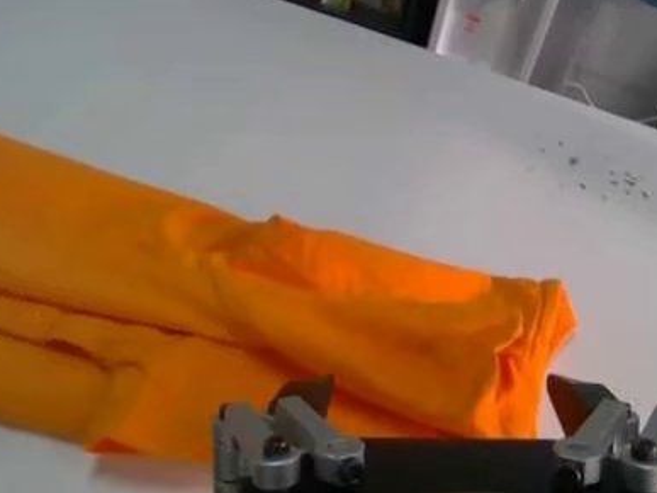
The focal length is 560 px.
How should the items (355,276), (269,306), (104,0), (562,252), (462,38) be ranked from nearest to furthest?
(269,306), (355,276), (562,252), (104,0), (462,38)

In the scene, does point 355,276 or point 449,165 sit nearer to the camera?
point 355,276

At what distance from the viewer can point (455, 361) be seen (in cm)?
26.9

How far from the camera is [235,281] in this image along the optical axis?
0.982 ft

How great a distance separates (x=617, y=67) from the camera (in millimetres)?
1716

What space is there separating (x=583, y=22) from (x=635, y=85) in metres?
0.28

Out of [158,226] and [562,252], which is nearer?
[158,226]

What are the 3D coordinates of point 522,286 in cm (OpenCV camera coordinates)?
(11.6, 2.4, 31.9)

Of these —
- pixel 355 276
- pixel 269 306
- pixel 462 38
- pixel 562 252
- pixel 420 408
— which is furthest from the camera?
pixel 462 38

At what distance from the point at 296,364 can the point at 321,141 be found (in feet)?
0.71

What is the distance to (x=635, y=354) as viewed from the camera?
31.3 cm

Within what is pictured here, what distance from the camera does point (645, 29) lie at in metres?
1.62

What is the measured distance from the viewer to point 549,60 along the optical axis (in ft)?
5.85

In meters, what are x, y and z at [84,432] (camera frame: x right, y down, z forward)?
(-0.096, 0.075, 0.239)

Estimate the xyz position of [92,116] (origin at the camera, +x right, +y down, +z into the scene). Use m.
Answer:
(-0.163, -0.091, 0.422)

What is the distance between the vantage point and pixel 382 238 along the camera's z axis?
0.36 m

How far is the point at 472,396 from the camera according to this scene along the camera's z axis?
0.835 ft

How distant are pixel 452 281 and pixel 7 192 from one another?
25.8 centimetres

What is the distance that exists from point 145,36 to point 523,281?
1.340ft

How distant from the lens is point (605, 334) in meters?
0.32

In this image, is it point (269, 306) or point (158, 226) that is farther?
point (158, 226)

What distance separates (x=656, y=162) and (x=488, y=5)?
3.557ft

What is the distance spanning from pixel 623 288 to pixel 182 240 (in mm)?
287
